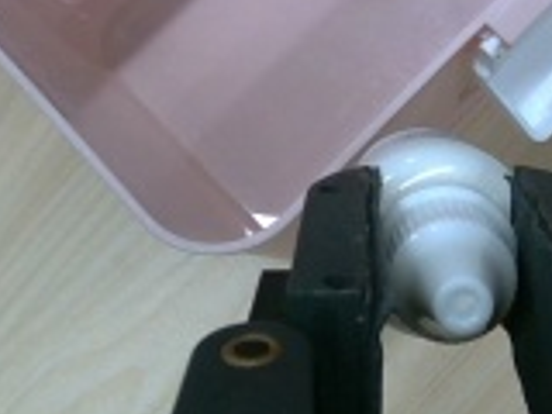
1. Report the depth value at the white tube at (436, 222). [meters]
0.09m from the camera.
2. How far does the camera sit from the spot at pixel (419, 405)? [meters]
The spot at pixel (419, 405) sits about 0.29m away.
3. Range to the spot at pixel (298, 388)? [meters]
The spot at pixel (298, 388) sits about 0.06m away.
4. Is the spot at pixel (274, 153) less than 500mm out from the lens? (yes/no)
yes
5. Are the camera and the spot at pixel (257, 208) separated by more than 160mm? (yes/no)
yes
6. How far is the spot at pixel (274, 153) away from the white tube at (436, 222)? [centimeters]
About 23cm.
